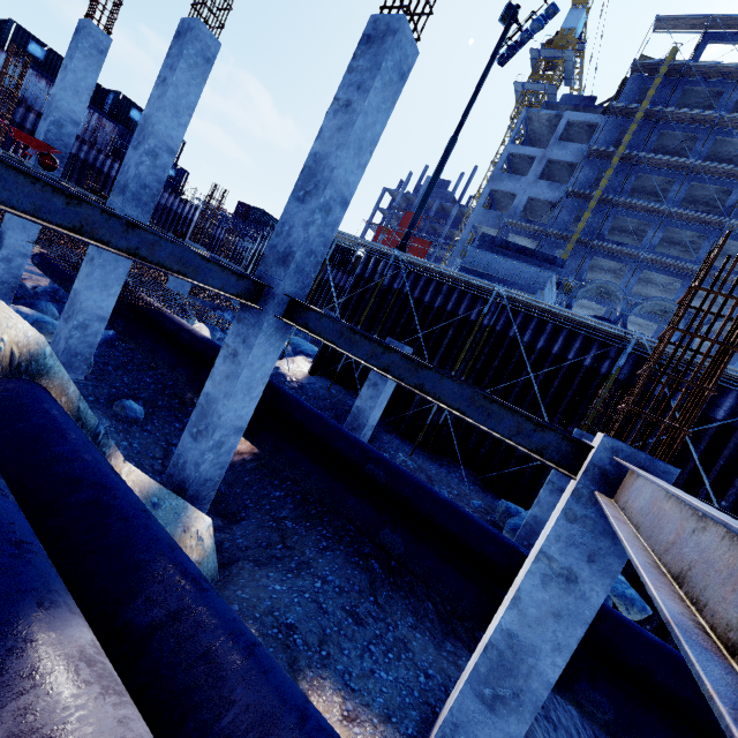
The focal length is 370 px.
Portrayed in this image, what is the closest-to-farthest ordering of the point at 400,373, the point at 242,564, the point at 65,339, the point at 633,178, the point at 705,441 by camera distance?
the point at 400,373 < the point at 242,564 < the point at 65,339 < the point at 705,441 < the point at 633,178

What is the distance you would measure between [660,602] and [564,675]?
5.20m

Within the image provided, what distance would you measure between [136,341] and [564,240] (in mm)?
36396

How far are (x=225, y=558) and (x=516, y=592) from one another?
5.11 meters

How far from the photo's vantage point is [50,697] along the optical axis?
5.00 ft

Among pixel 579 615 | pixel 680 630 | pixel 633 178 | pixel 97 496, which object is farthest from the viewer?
pixel 633 178

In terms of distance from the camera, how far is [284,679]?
239 centimetres

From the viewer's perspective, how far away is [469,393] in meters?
4.27

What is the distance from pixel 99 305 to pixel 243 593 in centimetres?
684

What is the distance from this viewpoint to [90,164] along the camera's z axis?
2631cm

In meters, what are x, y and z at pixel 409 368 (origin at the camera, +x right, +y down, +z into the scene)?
(0.52, -0.01, 4.64)

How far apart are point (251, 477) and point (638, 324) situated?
3821cm

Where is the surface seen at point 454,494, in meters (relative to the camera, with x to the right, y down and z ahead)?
(2.54, 3.69, 10.89)

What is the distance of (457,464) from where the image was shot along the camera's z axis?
13.1 m

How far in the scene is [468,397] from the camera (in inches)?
168

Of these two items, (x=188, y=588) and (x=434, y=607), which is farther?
(x=434, y=607)

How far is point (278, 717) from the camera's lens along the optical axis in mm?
2125

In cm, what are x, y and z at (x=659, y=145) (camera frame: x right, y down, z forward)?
(2721, -2094, 3462)

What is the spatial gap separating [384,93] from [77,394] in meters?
5.99

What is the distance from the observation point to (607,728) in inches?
185

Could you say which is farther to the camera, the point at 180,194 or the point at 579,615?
the point at 180,194

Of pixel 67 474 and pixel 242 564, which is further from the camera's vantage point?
pixel 242 564

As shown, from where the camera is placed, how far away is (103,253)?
7.81 m
